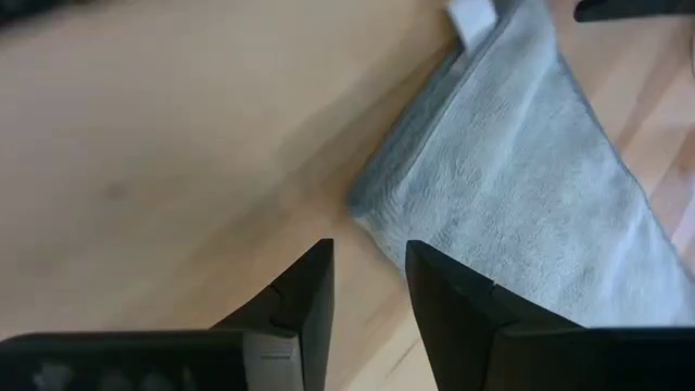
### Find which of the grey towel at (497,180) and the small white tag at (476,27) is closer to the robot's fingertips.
grey towel

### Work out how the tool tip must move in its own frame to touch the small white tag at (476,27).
right: 4.4 cm, up: 7.1 cm, forward: 6.8 cm

